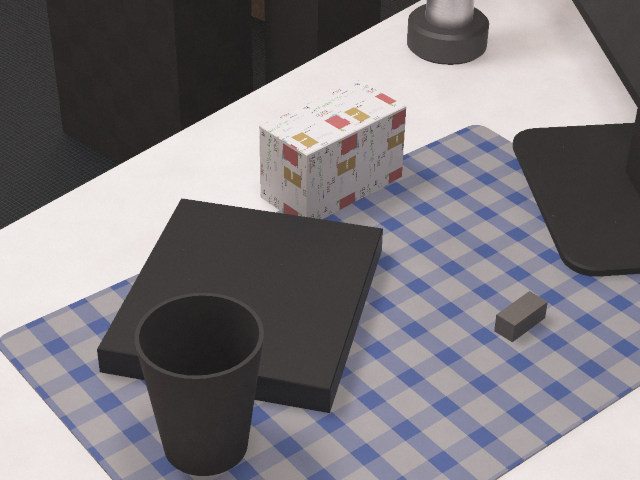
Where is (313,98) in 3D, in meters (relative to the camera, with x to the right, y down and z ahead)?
(-0.007, -0.143, 1.272)

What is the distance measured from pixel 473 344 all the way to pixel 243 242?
0.21 meters

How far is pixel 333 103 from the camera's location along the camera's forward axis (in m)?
1.11

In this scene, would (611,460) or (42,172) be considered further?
(42,172)

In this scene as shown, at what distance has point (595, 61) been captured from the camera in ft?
4.40

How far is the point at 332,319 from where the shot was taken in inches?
37.80

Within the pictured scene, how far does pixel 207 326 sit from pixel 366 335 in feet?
0.53

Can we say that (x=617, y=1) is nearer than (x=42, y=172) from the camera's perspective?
Yes

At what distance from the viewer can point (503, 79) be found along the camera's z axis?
130.8 centimetres

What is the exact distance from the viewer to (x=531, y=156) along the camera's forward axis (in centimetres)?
117.1

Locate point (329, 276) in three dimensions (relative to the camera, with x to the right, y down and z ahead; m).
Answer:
(0.008, 0.029, 1.001)

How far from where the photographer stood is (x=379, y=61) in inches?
52.53

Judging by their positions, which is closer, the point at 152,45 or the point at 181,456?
the point at 181,456

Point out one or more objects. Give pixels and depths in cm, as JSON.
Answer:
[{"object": "block", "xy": [520, 316], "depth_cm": 97.8}, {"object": "box", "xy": [332, 151], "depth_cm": 106.8}]

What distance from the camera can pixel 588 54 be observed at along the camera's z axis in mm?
1353

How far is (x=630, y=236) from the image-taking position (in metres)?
1.07

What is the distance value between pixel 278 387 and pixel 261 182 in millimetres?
260

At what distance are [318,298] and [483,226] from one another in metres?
0.20
